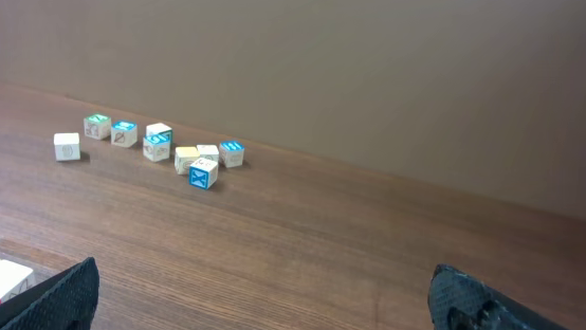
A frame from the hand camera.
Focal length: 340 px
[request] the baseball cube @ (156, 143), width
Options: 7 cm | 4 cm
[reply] 4 cm
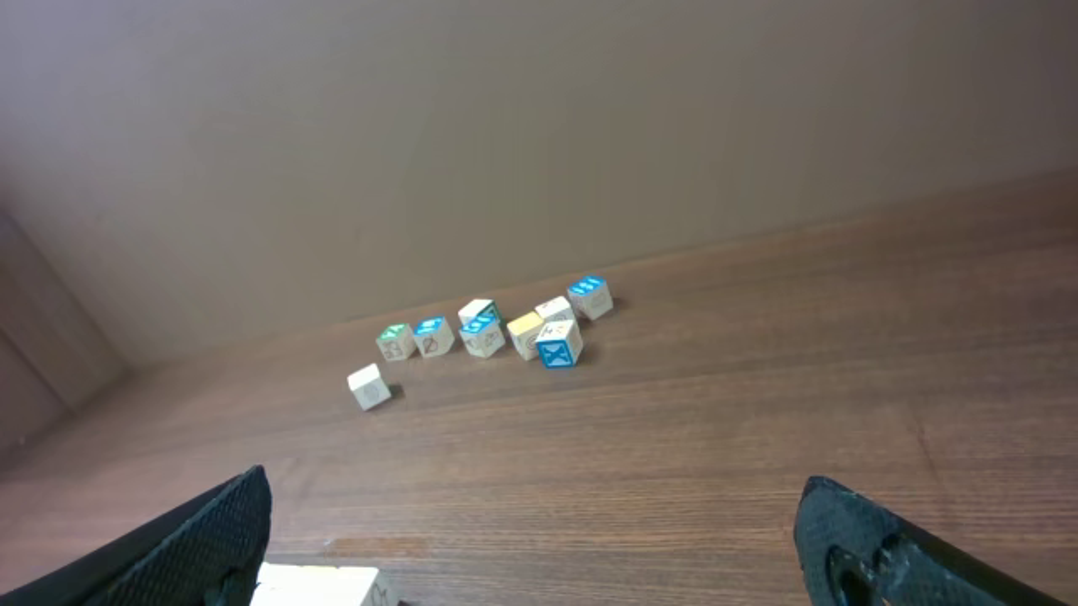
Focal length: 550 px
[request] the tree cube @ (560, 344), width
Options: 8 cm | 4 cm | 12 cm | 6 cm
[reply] 4 cm
